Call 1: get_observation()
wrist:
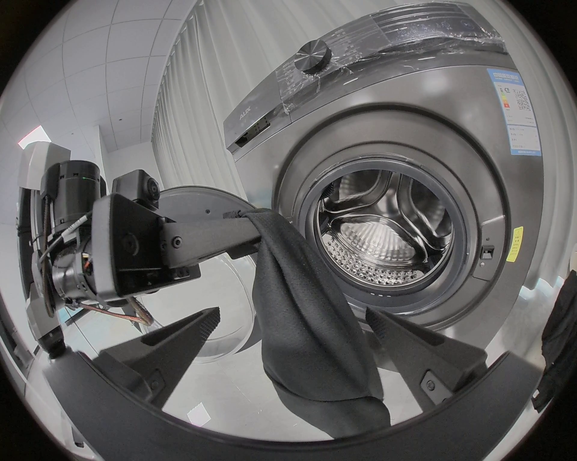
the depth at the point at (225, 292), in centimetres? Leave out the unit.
29.9
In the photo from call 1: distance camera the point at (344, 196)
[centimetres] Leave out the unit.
55.2
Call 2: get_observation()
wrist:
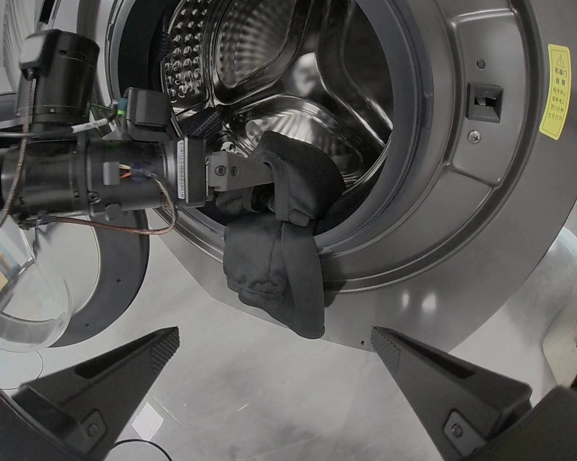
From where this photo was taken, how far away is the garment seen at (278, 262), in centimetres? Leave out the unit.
23.4
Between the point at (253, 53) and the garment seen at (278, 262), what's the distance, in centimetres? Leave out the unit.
42.5
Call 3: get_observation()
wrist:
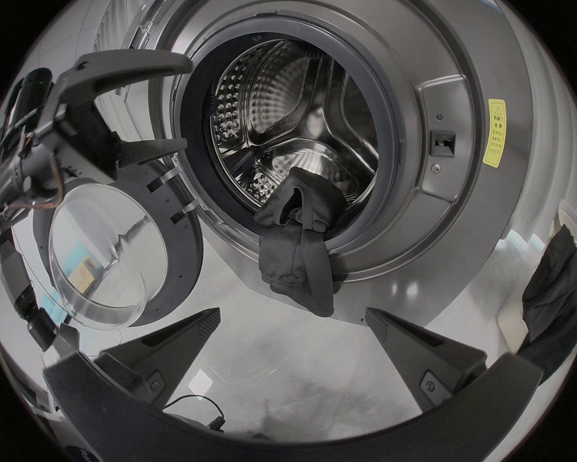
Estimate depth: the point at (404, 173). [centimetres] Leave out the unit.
11.2
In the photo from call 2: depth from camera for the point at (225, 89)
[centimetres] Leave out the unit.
42.3
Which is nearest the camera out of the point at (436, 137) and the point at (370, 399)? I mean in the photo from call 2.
point at (436, 137)
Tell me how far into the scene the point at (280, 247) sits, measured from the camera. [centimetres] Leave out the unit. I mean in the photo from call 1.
9.3
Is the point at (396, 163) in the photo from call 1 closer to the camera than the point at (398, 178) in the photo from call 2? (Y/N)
N
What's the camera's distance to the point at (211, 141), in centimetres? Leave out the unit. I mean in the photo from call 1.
108.9
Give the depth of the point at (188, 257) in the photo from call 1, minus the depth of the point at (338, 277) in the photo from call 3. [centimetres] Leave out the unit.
-18.8
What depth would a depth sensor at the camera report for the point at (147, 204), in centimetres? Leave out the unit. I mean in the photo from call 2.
13.0
